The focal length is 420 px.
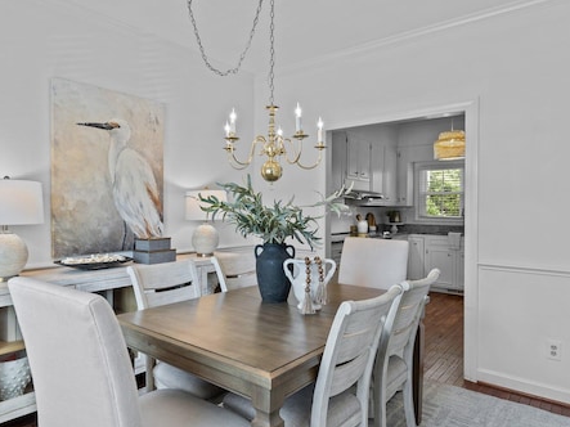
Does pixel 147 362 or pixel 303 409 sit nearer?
pixel 303 409

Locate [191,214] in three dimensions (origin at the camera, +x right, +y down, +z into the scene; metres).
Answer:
(-0.83, 0.01, 3.61)

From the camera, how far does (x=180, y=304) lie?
7.12 ft

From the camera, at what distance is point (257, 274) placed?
2251 millimetres

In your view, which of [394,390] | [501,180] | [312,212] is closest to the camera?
[394,390]

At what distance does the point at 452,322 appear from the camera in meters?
4.73

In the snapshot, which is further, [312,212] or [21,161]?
[312,212]

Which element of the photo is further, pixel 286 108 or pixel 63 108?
pixel 286 108

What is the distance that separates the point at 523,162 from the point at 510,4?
1114 millimetres

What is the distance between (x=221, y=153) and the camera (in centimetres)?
413

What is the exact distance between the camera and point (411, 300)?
1932 mm

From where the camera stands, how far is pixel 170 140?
362 centimetres

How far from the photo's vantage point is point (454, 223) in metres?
6.63

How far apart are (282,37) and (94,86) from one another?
159 centimetres

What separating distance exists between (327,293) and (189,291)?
815 mm

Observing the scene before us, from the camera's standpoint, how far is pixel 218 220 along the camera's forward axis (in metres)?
4.01

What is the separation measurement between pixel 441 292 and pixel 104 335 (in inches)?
235

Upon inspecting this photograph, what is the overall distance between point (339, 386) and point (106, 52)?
289cm

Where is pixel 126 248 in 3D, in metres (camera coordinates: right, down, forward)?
(-1.25, 0.28, 3.22)

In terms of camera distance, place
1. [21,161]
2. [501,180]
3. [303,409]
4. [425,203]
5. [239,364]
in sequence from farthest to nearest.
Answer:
1. [425,203]
2. [501,180]
3. [21,161]
4. [303,409]
5. [239,364]

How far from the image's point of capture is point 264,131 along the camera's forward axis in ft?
14.8

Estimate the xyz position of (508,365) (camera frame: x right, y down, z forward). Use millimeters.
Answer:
(1596, 1092, 3104)

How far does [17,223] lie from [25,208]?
3.5 inches
